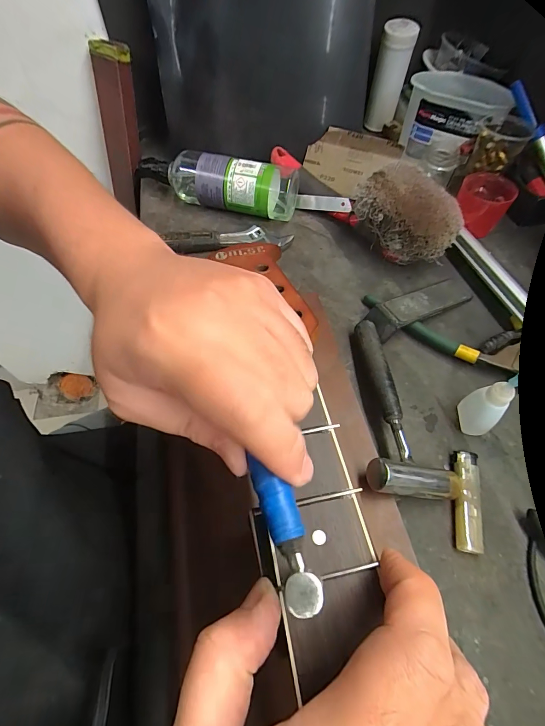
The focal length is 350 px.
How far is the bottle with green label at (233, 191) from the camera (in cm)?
46.7
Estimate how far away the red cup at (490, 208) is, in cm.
45.8
